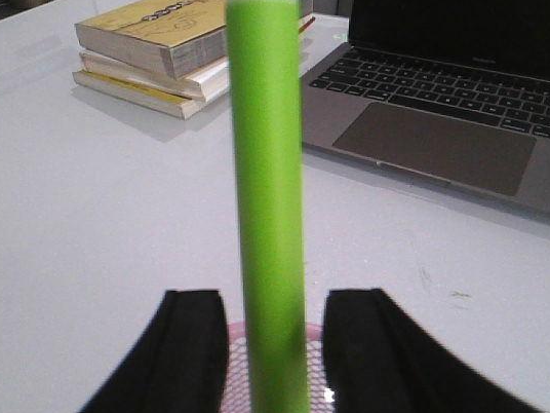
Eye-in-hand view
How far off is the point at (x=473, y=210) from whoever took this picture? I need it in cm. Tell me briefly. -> About 35.5 centimeters from the camera.
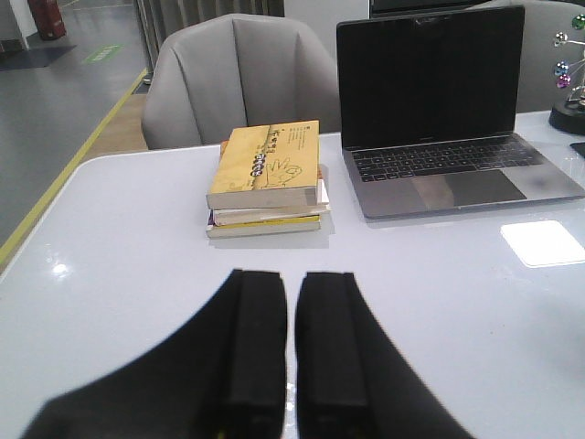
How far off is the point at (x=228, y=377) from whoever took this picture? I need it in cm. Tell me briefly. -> About 7.8 centimeters from the camera.
